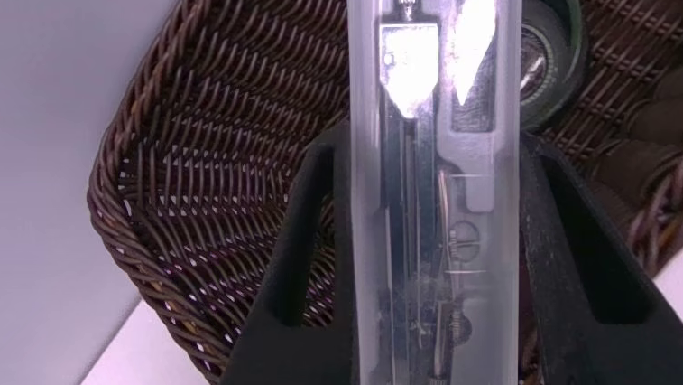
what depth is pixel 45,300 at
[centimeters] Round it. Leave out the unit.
35

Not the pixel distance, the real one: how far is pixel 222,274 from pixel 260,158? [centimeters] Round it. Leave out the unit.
8

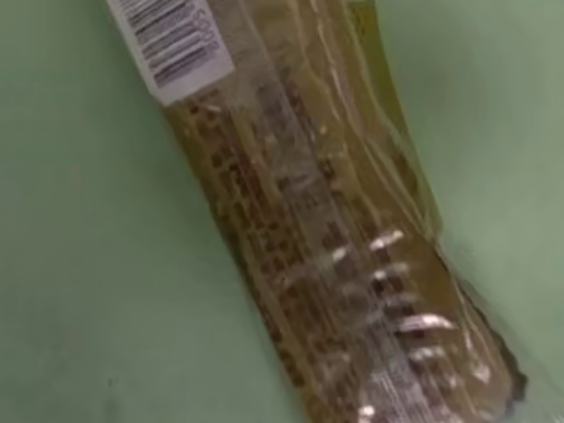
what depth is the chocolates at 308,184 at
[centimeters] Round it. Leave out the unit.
16

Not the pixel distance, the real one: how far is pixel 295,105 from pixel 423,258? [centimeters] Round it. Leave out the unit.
3

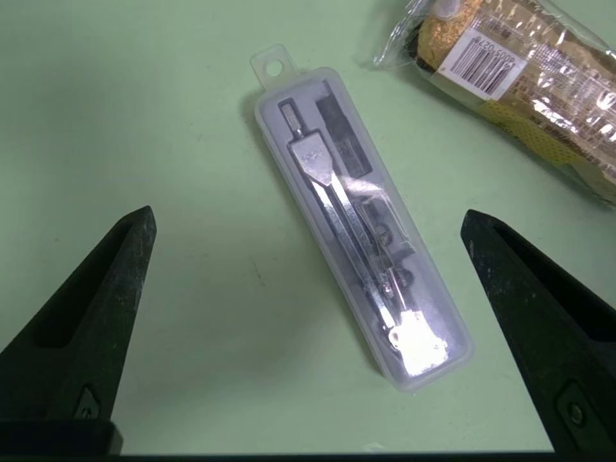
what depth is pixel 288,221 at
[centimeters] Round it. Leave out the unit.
17

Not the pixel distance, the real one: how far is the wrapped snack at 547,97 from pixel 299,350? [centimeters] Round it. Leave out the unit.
13

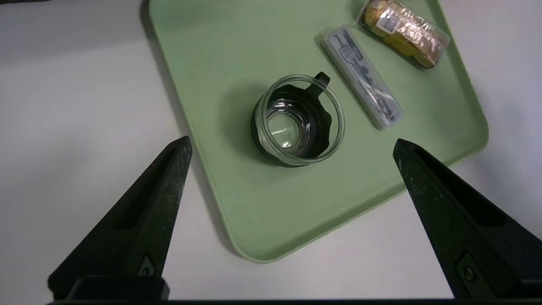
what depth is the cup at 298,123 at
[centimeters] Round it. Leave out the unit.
27

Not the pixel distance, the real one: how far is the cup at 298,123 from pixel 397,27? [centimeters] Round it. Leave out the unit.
17

